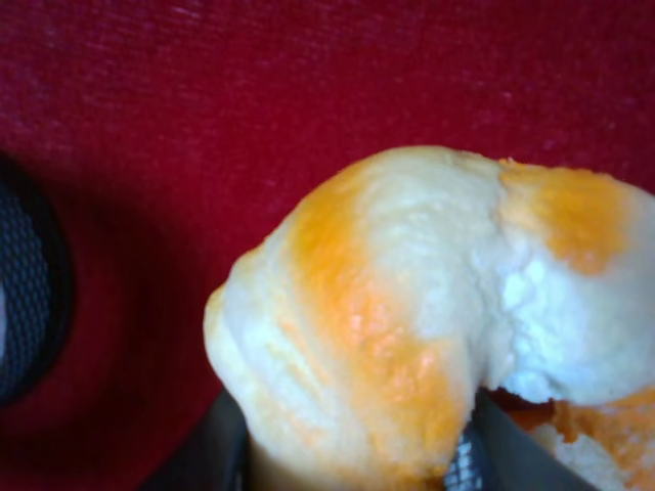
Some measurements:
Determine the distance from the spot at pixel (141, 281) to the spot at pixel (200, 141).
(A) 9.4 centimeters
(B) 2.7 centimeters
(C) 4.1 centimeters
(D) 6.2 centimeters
C
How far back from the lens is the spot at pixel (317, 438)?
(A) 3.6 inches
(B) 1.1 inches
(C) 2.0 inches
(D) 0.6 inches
A
